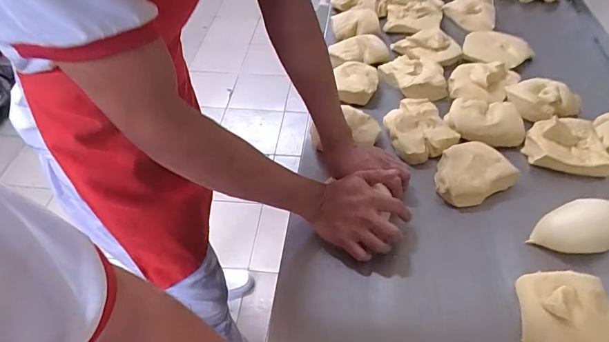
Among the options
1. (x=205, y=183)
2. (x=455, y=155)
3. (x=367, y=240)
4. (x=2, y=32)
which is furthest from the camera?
(x=455, y=155)

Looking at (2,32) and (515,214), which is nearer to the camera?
(2,32)

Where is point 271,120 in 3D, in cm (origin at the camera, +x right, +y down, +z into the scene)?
(-16.8, -26.0, 213.2)

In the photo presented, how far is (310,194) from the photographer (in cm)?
58.8

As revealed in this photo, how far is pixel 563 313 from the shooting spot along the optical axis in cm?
49.5

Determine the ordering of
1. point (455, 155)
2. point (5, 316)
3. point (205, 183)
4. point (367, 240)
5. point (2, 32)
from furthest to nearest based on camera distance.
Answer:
1. point (455, 155)
2. point (367, 240)
3. point (205, 183)
4. point (2, 32)
5. point (5, 316)

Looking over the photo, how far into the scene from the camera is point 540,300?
0.510 m

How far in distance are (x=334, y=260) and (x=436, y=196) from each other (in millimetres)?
201

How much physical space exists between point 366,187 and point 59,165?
465mm

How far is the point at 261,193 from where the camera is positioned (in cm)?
56.0

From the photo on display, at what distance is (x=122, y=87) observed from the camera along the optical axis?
39.3 centimetres

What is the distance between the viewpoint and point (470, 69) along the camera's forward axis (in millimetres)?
844

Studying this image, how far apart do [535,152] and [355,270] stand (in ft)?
1.282

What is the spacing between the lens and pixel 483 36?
933 millimetres

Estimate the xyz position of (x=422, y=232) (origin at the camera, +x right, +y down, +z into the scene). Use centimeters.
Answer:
(17.4, 9.0, 61.4)

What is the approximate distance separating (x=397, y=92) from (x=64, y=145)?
24.06 inches

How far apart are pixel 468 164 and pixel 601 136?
0.252m

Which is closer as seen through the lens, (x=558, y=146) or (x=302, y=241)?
(x=302, y=241)

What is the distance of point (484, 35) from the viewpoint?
0.932 m

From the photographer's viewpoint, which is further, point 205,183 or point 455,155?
point 455,155

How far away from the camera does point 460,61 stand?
883mm

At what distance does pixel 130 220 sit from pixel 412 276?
18.39 inches

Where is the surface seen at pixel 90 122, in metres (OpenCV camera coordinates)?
(-0.305, -0.070, 0.595)
